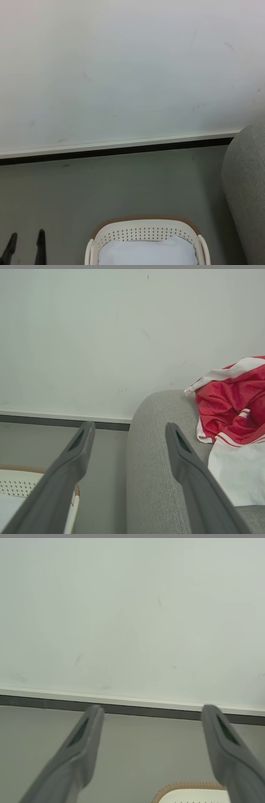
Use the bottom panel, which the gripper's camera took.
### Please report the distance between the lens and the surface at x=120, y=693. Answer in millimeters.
Roughly 779 mm

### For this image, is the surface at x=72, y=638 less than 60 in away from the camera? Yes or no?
Yes

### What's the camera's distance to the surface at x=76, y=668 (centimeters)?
Roughly 73.1 cm

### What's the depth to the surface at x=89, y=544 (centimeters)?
Roughly 57.2 cm

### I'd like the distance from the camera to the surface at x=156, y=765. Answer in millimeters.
Roughly 656 mm

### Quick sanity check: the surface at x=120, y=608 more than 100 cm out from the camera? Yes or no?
No

